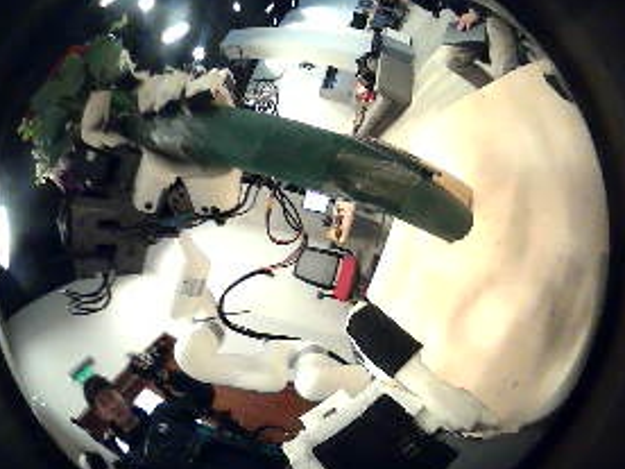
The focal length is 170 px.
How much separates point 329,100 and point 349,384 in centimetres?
462.5

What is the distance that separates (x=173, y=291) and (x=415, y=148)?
3.002ft

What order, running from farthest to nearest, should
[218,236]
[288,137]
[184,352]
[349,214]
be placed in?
[218,236]
[349,214]
[184,352]
[288,137]

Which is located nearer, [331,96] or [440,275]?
[440,275]

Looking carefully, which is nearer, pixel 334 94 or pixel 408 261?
pixel 408 261

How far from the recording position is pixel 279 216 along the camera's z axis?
8.075 ft

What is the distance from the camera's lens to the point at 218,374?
0.275 meters

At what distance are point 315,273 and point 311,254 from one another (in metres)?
0.219

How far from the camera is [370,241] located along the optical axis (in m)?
2.446

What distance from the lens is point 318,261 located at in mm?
1987

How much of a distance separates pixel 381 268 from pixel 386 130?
302.6cm

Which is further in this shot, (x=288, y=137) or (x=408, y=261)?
(x=408, y=261)

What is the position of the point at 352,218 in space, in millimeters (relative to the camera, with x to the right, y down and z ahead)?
(307, -123, 1314)

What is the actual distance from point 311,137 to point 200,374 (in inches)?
18.64

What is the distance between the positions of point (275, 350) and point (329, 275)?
161.5cm

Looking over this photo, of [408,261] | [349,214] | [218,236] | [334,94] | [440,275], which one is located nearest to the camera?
[440,275]

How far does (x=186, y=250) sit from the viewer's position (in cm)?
30.2

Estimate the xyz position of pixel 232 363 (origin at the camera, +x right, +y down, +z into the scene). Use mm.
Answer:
(-179, 296, 303)

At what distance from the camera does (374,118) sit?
8.061ft

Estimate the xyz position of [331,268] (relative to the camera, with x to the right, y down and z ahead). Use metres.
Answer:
(0.226, 0.391, 1.959)

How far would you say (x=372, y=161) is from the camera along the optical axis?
0.264 ft

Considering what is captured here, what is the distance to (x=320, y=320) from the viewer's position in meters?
1.899

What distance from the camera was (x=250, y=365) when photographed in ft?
1.027
